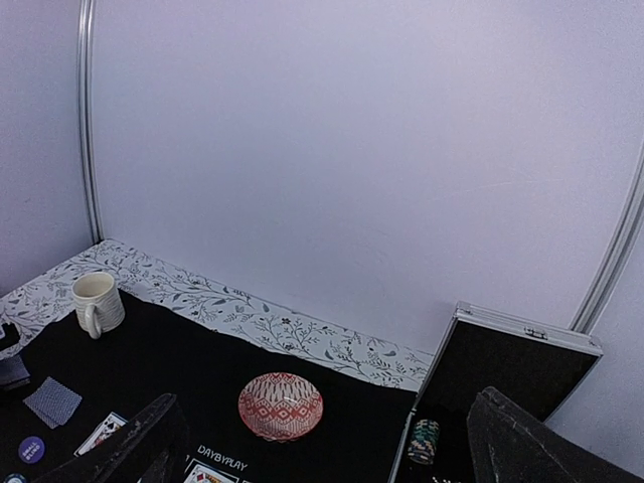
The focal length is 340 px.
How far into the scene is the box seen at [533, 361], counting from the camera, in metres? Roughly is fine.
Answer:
about 0.35 m
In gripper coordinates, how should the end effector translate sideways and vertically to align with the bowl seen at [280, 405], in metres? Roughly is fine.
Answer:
0.07 m to the left / 0.34 m down
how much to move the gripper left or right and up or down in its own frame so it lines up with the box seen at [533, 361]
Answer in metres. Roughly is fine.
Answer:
0.26 m to the right / 0.20 m down
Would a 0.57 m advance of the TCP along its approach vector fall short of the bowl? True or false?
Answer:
false
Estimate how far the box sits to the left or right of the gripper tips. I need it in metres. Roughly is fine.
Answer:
0.26 m to the right
